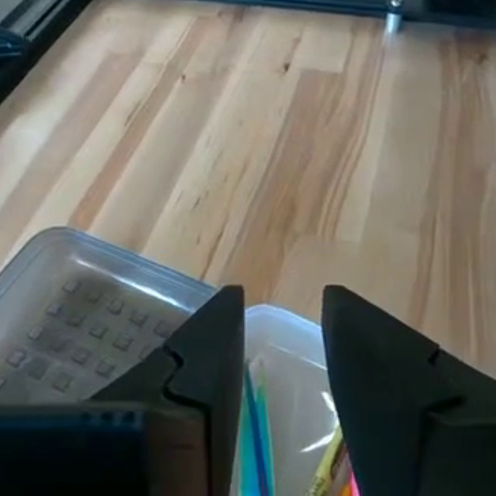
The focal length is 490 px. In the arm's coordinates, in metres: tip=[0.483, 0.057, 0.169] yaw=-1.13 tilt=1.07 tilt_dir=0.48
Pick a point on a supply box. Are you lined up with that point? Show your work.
Supply box: pixel (279, 348)
Spot straight below the gripper: (294, 491)
Gap right in the image ≈ -0.004 m
Gap up in the image ≈ 0.071 m
Image right, in the arm's axes = (cos(yaw), sin(yaw)) = (cos(-1.13), sin(-1.13)) = (0.427, -0.904)
Image up, in the arm's axes = (-sin(yaw), cos(yaw)) = (0.904, 0.427)
Move = gap right · image right + gap up · image up = -0.004 · (0.427, -0.904) + 0.071 · (0.904, 0.427) = (0.062, 0.034) m
Goal = tip + move = (0.483, 0.057) + (0.062, 0.034) = (0.545, 0.091) m
Distance to move = √(0.062² + 0.034²) = 0.071 m
Lined up (within 0.02 m)? 0.071 ≥ 0.02, so no
